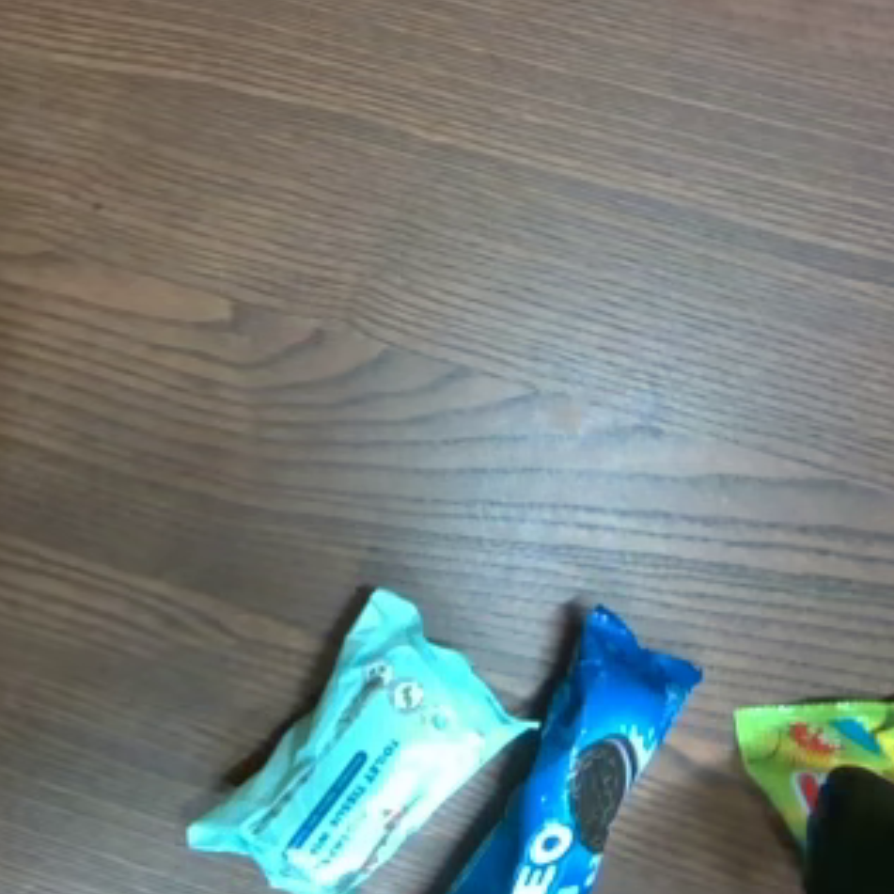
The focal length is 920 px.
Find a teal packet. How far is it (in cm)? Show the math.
Location: (407, 726)
Edge pixels: (276, 887), (458, 653)
Apparent size = sqrt((458 - 276)^2 + (887 - 653)^2) = 296 px
Real size: about 11.6 cm
Depth = focal length * real size / apparent size = 920 * 11.6 / 296 = 36.1 cm
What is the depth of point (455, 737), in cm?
35.7
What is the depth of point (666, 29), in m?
0.38
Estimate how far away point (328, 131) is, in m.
0.39
